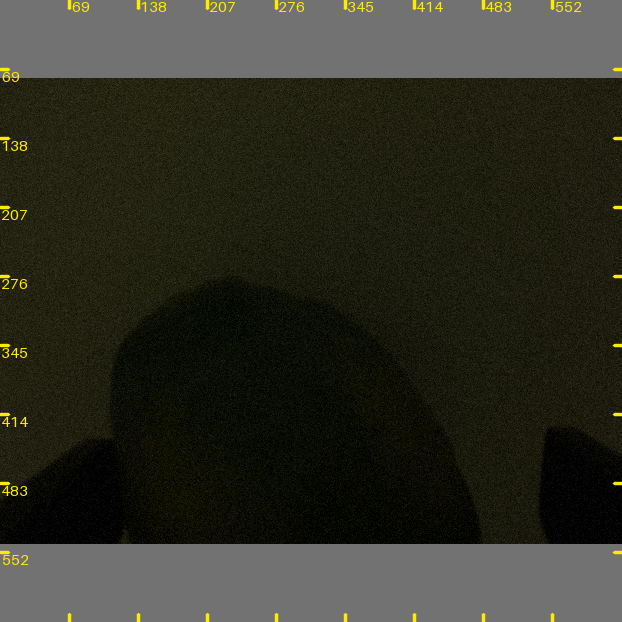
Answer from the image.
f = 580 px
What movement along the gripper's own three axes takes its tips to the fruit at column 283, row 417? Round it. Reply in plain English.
To touch the fruit at column 283, row 417, the robot must shift its gripper 0.01 metres left, 0.02 metres up and 0.02 metres back.

